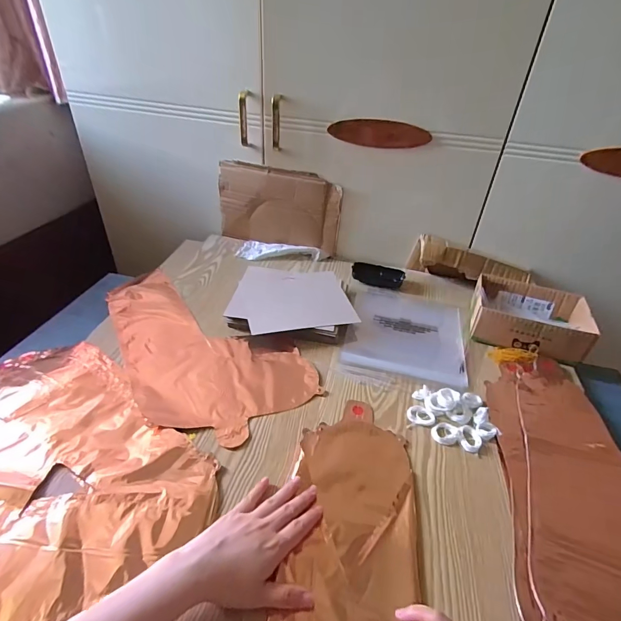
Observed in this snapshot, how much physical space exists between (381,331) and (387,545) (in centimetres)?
36.4

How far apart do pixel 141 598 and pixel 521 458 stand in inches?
17.95

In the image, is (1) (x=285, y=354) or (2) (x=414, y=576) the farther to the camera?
(1) (x=285, y=354)

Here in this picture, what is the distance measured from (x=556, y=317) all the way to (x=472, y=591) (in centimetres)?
54.1

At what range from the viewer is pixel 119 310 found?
69.8 centimetres

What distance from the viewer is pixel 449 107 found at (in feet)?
2.32

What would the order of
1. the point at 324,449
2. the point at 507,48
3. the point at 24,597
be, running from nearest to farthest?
the point at 24,597 → the point at 324,449 → the point at 507,48

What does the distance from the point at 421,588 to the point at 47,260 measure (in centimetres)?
112.8

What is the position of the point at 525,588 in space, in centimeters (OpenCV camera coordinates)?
(21.5, 27.9, 38.5)

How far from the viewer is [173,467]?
46.1cm

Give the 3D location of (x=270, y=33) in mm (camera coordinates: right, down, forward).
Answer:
(-72, -494, 685)

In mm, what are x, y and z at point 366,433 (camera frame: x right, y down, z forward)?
(76, 166, 521)

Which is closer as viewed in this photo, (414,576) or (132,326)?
(414,576)

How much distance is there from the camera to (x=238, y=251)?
896mm

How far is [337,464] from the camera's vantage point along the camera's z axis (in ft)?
1.57

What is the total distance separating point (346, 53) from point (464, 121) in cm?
25.0

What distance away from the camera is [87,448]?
476mm

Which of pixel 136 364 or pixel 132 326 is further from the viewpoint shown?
pixel 132 326

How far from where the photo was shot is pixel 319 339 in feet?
2.19

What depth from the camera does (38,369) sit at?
577 millimetres

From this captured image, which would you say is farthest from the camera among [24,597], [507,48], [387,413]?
[507,48]

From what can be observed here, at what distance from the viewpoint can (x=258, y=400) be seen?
55.6 centimetres

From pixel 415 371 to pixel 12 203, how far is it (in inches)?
44.22
